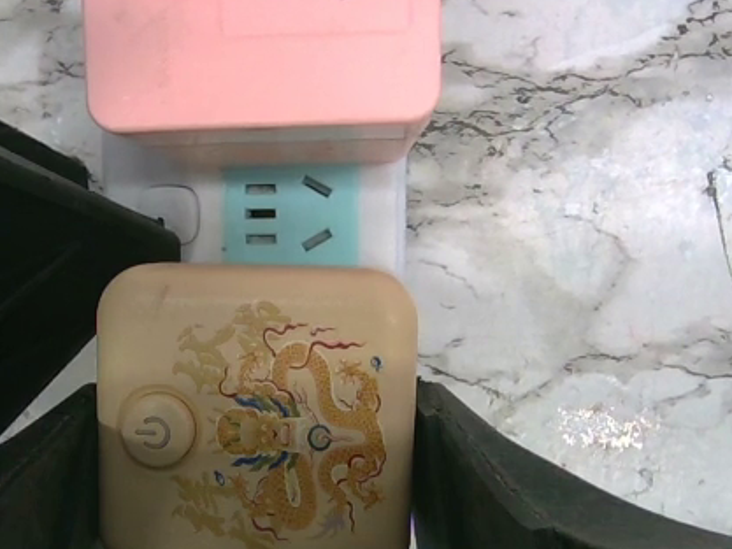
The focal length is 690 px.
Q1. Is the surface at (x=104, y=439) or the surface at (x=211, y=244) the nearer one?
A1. the surface at (x=104, y=439)

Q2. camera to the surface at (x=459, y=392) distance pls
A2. 20.5 centimetres

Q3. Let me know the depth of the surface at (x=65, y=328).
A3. 14.2 centimetres

